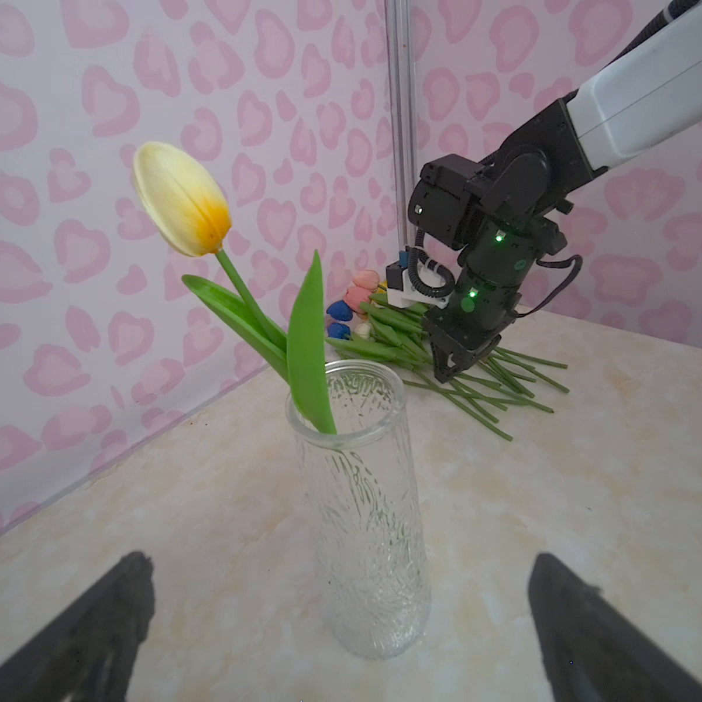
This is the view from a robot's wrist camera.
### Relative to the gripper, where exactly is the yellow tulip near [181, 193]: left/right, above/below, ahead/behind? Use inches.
2.3 left, then 2.7 up, then 4.2 forward

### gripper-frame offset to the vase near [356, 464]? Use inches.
0.5 right, then 2.1 down, then 3.8 forward

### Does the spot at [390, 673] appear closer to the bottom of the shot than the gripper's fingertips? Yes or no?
yes

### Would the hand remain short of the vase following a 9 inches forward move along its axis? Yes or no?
no

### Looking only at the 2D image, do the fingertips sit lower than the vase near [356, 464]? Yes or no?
yes

